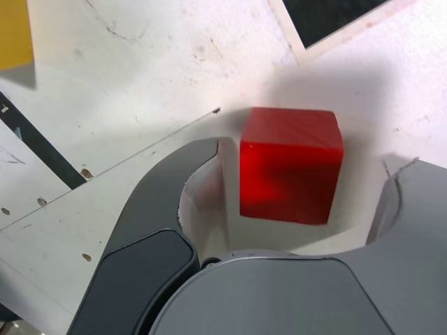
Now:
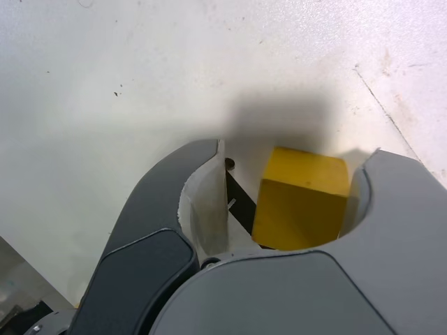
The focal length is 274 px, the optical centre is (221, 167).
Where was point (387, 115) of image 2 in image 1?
out of view
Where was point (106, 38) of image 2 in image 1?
out of view
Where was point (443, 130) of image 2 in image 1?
out of view
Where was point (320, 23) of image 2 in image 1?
out of view
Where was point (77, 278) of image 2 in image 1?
out of view
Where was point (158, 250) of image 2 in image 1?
on the gripper
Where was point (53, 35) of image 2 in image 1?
out of view
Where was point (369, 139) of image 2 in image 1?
out of view
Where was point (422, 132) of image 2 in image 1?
out of view
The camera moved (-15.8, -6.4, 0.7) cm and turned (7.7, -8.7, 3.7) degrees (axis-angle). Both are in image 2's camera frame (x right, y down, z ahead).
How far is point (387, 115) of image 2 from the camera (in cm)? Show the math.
Match in image 1: out of view, so can't triangulate
Depth by eye ≈ 13.5 cm
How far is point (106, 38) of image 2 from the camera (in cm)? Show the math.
Match in image 1: out of view, so can't triangulate
Depth by eye ≈ 16.4 cm
